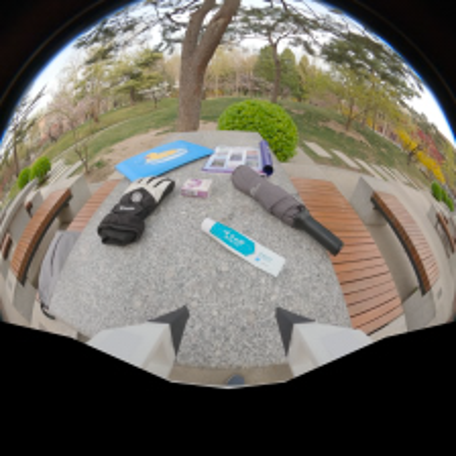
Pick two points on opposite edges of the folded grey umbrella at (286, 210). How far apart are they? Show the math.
True span ≈ 5.8 cm
Edges: (280, 219), (296, 197)
Span in pixels = √((296 - 280)² + (219 - 197)²) = 27 px
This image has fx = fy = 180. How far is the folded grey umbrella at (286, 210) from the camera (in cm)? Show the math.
Depth = focal length × true span / span in pixels = 180 × 5.8 / 27 = 38.7 cm
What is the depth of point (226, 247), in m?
0.333
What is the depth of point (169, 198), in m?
0.447
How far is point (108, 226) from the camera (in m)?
0.316
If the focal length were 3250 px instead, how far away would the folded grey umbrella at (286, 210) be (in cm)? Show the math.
Depth = focal length × true span / span in pixels = 3250 × 5.8 / 27 = 698.1 cm
